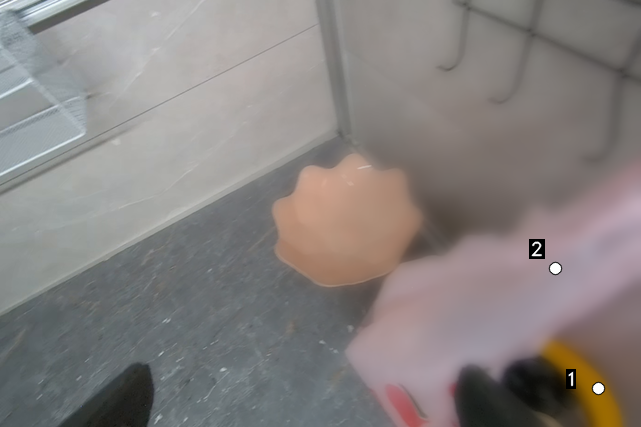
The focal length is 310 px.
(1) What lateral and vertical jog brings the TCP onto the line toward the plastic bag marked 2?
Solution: 4.3 inches right, 0.1 inches up
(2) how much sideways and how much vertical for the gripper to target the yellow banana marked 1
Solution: 12.3 inches right, 9.0 inches down
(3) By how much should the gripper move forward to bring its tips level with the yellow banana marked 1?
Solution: 5.7 inches
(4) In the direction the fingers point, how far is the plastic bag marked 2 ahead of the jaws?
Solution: 1.7 inches
